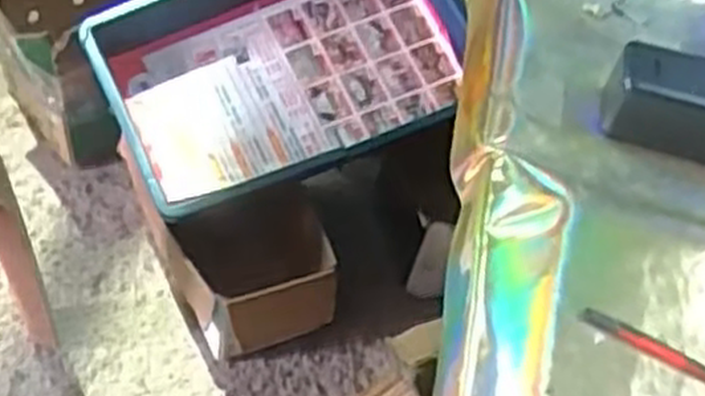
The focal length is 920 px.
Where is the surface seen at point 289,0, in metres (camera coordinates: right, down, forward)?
(-0.078, -0.244, 1.125)

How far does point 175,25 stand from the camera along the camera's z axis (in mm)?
1100

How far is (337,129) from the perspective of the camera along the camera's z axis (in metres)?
1.08

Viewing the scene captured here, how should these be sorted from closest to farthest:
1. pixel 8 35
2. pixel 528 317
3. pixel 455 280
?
pixel 528 317 < pixel 455 280 < pixel 8 35

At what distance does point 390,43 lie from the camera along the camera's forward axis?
44.01 inches

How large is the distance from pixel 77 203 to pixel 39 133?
0.423 feet

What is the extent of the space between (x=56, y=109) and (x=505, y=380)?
0.80 meters

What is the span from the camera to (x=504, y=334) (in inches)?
20.59

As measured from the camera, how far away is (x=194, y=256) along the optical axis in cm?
98.7

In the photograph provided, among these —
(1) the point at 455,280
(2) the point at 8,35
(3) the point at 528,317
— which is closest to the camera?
(3) the point at 528,317

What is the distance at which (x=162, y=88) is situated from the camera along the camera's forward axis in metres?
1.09

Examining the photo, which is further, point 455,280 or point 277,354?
point 277,354

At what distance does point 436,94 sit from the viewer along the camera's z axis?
1.10m

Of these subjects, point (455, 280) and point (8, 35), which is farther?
point (8, 35)

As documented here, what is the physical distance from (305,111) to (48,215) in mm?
362

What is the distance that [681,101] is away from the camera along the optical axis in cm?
61.2

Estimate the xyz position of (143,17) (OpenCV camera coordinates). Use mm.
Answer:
(-250, -216, 1075)

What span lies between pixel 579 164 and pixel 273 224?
1.425 ft

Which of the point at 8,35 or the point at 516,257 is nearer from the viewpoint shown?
the point at 516,257

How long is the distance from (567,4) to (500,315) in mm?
301

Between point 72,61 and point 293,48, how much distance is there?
266 millimetres

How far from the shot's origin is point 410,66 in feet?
3.65

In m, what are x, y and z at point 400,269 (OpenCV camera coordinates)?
(0.059, 0.089, 1.157)
